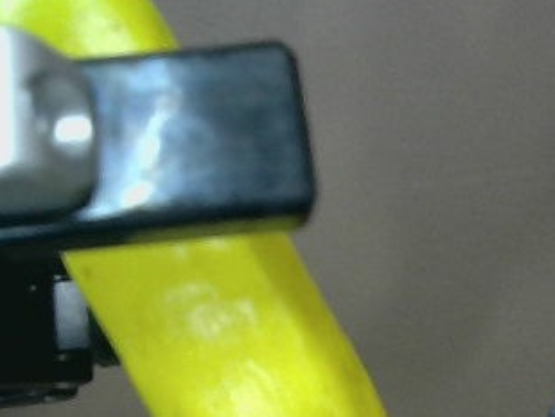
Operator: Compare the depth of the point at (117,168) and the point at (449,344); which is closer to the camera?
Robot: point at (117,168)
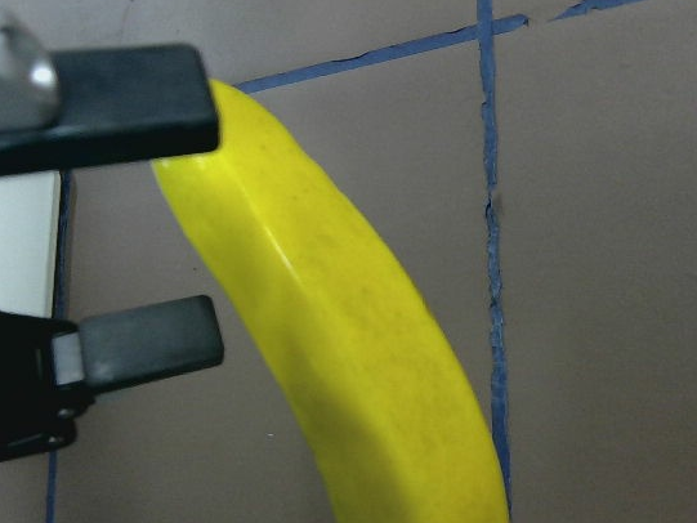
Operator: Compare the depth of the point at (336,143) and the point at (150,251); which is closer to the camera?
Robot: point at (336,143)
